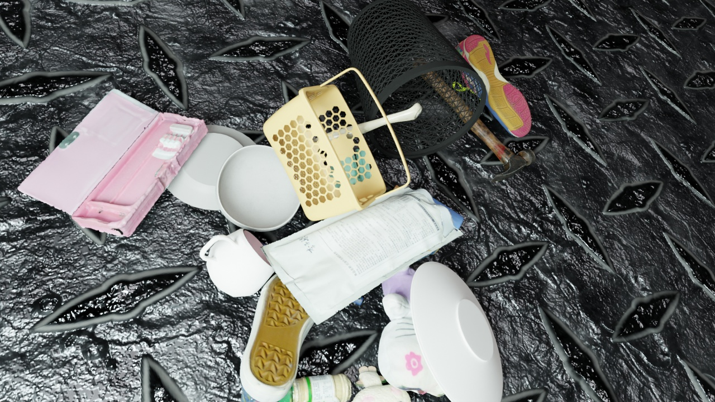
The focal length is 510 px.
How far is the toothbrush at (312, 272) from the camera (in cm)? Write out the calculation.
Edges: (267, 259), (375, 259)
Physical size across the line of sight ≈ 16.5 cm
Size in pixels = 375 - 267 = 108 px
Depth = focal length × physical size / size in pixels = 510 × 16.5 / 108 = 77.9 cm
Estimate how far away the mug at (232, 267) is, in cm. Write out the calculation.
Edges: (220, 234), (250, 296)
Physical size across the line of sight ≈ 9.4 cm
Size in pixels = √((250 - 220)² + (296 - 234)²) = 69 px
Depth = focal length × physical size / size in pixels = 510 × 9.4 / 69 = 69.5 cm
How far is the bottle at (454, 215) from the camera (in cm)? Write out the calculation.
Edges: (394, 187), (463, 222)
Physical size across the line of sight ≈ 13.5 cm
Size in pixels = √((463 - 394)² + (222 - 187)²) = 77 px
Depth = focal length × physical size / size in pixels = 510 × 13.5 / 77 = 89.4 cm
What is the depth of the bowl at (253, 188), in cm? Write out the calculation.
Edges: (258, 145), (258, 231)
Physical size across the line of sight ≈ 13.6 cm
Size in pixels = 231 - 145 = 86 px
Depth = focal length × physical size / size in pixels = 510 × 13.6 / 86 = 80.7 cm
